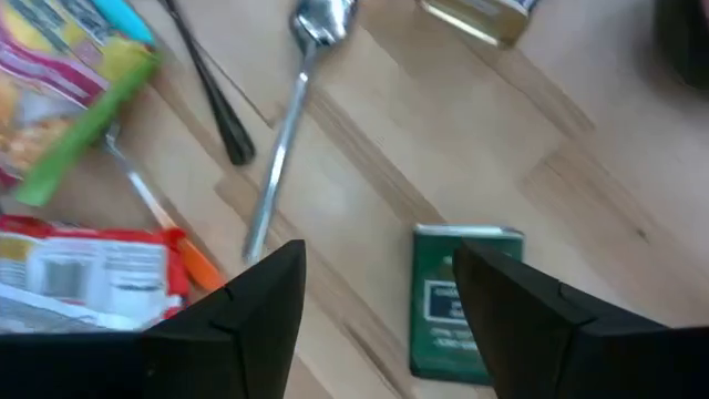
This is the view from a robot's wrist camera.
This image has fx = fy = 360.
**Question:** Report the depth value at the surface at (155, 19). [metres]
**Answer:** 0.251 metres

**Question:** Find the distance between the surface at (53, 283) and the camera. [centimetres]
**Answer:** 21.9 centimetres

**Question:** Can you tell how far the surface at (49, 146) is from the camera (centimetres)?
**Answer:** 21.0 centimetres

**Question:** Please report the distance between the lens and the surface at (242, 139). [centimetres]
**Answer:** 24.0 centimetres

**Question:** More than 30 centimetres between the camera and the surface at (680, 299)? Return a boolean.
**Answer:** False

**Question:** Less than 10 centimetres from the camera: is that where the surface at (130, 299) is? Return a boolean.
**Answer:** False

